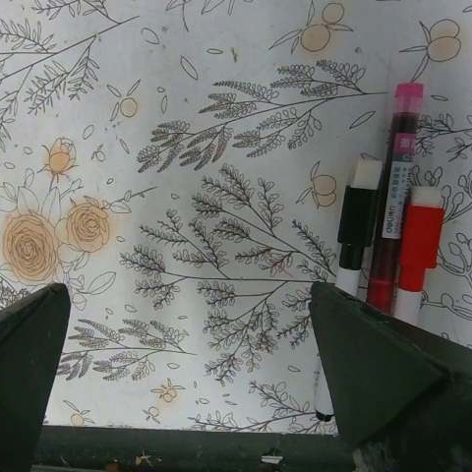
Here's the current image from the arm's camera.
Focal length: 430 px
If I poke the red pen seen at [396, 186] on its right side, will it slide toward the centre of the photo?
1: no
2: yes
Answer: 2
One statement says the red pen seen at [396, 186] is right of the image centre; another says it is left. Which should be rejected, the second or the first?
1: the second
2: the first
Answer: 1
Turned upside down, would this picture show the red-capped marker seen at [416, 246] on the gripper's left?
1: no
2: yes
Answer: 2
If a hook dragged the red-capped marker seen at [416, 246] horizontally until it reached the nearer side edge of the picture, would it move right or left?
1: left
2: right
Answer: 2
